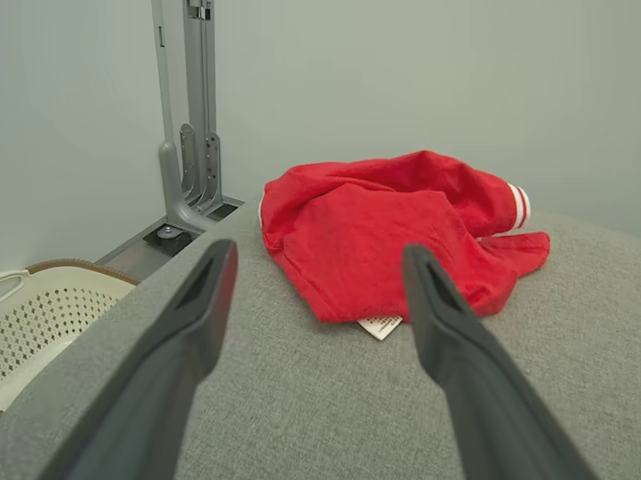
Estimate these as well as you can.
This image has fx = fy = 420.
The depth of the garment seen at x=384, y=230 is 28.5 cm.
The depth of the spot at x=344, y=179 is 33.0 cm.
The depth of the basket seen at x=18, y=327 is 55.3 cm.
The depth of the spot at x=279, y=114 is 71.3 cm.
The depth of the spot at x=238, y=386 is 23.3 cm.
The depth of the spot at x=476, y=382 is 7.6 cm.
